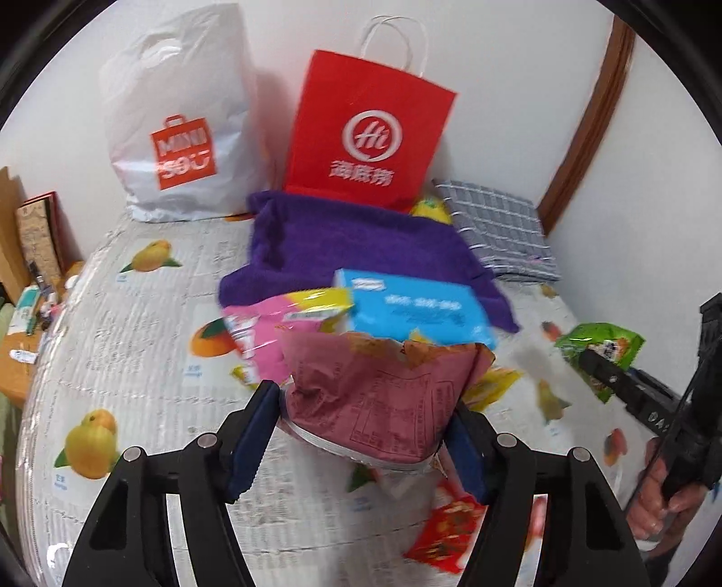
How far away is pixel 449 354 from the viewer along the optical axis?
98 mm

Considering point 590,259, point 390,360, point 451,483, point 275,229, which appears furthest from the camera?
point 590,259

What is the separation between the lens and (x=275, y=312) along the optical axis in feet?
0.636

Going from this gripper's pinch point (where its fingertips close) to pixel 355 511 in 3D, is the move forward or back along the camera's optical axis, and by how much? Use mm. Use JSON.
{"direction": "forward", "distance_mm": 32}

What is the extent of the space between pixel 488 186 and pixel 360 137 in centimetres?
38.5

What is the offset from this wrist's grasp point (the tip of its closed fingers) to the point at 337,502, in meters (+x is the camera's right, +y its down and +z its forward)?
(-0.013, 0.100, 0.034)

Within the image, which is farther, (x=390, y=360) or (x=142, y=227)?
(x=142, y=227)

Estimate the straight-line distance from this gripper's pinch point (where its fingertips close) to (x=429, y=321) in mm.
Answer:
130

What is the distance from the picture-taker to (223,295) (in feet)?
0.818

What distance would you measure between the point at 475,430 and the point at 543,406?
11.64 inches

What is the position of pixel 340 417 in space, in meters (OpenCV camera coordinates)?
(-0.005, 0.038, 0.095)

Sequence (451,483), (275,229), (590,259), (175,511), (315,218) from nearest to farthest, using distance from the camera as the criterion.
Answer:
(175,511) < (451,483) < (275,229) < (315,218) < (590,259)

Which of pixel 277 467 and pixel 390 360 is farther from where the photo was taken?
pixel 277 467

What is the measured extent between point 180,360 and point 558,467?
0.859ft

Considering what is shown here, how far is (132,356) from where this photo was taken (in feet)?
0.628

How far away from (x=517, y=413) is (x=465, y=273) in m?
0.236

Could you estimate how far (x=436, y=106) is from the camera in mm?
323

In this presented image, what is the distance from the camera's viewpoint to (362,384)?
0.099 metres

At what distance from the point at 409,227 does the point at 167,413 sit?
443 millimetres

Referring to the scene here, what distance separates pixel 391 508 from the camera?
169 mm

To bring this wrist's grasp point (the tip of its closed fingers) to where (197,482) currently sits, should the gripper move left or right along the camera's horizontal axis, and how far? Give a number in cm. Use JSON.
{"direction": "left", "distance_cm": 3.9}

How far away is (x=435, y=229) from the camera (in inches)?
18.51

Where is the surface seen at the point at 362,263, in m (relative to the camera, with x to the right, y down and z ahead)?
(0.010, -0.067, 0.372)

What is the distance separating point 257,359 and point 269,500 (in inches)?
3.99

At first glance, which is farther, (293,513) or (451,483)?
(451,483)

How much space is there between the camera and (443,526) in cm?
14.8

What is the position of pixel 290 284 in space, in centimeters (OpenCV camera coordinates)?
(-6.4, -2.8, 26.6)
